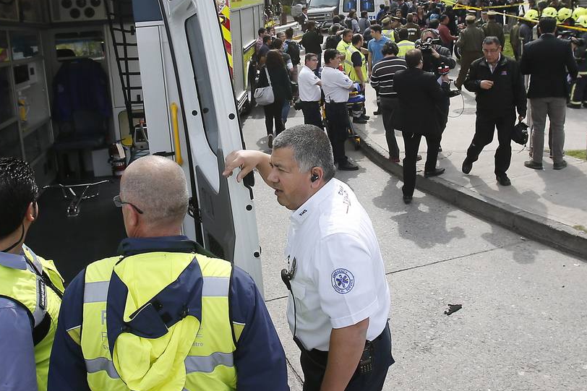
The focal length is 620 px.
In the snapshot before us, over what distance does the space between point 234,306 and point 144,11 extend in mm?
2409

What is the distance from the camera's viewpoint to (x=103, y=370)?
6.58ft

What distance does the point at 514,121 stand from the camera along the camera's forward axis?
7.39 m

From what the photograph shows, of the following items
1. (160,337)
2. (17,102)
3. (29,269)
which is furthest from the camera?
(17,102)

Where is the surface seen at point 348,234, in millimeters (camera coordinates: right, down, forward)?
(203, 145, 2322)

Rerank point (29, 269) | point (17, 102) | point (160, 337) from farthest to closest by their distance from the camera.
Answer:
1. point (17, 102)
2. point (29, 269)
3. point (160, 337)

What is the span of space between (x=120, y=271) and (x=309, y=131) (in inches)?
40.1

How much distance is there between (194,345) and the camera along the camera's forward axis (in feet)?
6.43

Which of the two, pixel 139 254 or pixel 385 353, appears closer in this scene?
pixel 139 254

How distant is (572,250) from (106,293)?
5007 millimetres

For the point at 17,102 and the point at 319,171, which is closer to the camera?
the point at 319,171

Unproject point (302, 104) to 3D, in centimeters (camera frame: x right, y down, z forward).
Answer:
(13, -136, 916)

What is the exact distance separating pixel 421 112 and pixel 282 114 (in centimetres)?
387

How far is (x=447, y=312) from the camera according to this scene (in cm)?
486

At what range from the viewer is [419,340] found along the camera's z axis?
4.49 m

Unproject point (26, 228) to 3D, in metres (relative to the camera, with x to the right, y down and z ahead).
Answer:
(-1.04, 0.13, 2.38)

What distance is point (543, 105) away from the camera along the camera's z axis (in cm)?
771

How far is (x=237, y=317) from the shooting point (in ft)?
6.61

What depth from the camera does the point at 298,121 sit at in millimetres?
12775

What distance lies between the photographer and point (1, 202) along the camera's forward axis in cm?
221

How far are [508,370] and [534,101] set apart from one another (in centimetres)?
465

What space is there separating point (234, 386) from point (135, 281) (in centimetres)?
52
